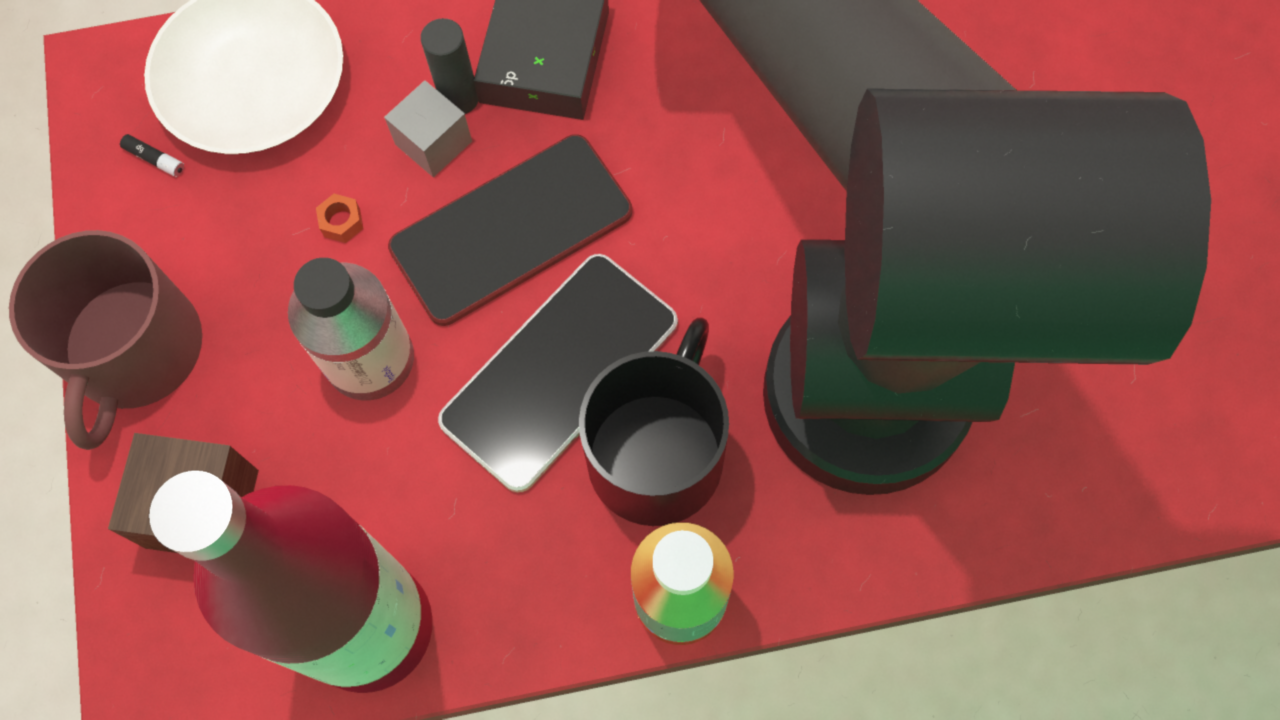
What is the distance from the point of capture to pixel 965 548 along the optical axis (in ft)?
2.532

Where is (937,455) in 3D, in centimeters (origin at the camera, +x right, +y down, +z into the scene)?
(17.1, 5.5, 75.5)

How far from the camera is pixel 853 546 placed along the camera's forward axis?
773 mm

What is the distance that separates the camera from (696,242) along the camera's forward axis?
84.0cm

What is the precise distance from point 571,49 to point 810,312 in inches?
11.78

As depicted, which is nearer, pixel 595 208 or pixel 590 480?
pixel 590 480

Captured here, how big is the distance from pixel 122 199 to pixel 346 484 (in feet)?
0.820

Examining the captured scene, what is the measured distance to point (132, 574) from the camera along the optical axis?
77.6 centimetres

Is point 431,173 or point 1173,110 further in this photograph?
point 431,173

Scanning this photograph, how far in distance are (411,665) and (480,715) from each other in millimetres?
934

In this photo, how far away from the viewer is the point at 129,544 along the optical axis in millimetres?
782

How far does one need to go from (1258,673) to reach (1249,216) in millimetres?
1005

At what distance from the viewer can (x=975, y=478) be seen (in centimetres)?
78.6

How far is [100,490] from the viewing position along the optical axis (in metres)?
0.793

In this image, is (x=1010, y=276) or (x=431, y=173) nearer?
(x=1010, y=276)

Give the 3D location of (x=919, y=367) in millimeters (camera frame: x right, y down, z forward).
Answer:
(122, 3, 576)

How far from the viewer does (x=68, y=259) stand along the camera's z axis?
30.80 inches
